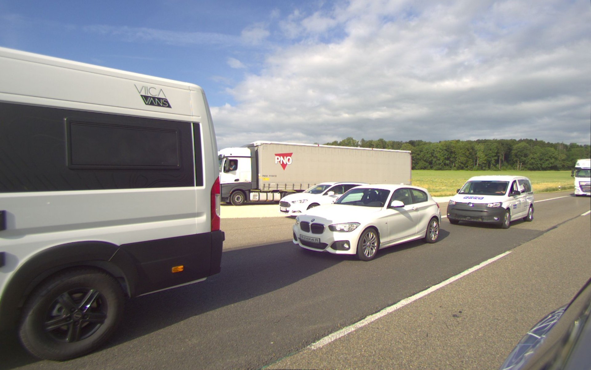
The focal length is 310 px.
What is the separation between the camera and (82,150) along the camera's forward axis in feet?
13.7

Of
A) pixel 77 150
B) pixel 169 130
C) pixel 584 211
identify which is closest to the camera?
pixel 169 130

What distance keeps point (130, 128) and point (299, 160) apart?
1849 centimetres

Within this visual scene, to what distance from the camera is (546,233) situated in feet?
28.7

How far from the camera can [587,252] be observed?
21.4ft

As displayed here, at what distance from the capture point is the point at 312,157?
21687mm

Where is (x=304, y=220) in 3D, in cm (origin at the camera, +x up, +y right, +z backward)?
(-76, 26, -623)

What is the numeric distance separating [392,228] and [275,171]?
576 inches

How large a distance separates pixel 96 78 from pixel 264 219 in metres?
9.36

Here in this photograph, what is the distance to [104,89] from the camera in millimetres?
2767

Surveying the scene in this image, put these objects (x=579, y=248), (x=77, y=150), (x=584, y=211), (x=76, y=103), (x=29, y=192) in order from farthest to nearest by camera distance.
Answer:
(x=584, y=211), (x=579, y=248), (x=77, y=150), (x=76, y=103), (x=29, y=192)

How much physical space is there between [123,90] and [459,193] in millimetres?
11669

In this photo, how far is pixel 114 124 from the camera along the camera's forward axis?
9.08 ft

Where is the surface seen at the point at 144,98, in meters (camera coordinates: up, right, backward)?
(0.77, -1.43, -2.98)

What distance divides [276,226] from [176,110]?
712 centimetres

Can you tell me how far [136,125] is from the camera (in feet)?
9.47

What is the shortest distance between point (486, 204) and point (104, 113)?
1092 cm

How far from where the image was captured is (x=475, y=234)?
8784mm

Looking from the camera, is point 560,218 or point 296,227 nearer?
point 296,227

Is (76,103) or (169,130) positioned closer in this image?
(76,103)

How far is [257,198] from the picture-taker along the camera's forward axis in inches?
784

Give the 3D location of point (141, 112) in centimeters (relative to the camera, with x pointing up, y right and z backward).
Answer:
(64, -145, -296)
